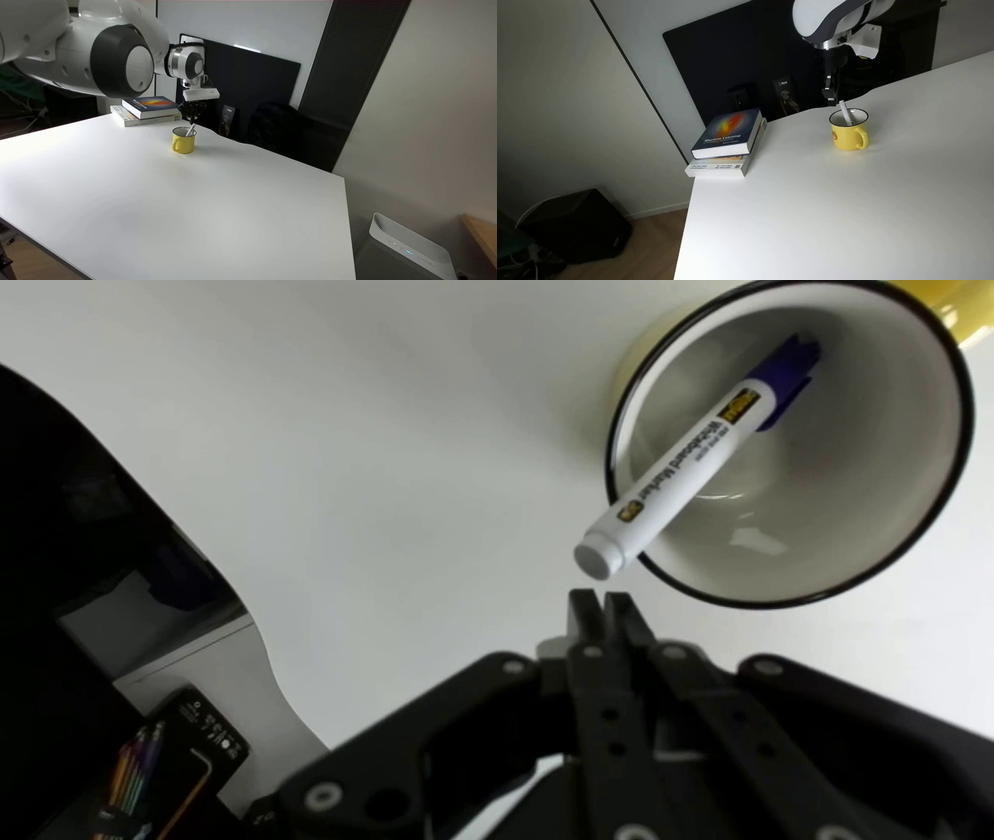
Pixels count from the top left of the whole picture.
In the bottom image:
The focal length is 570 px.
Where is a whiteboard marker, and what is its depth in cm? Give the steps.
Location: (682, 463)
Edges: (680, 439), (715, 474)
Span in pixels = √((715 − 680)² + (474 − 439)²) = 49 px
True span ≈ 1.4 cm
Depth = focal length × true span / span in pixels = 570 × 1.4 / 49 = 16.3 cm
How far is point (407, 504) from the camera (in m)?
0.276
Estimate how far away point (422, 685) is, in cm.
32.3
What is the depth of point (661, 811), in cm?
7.4
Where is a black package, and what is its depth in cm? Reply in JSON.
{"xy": [172, 746], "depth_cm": 53.8}
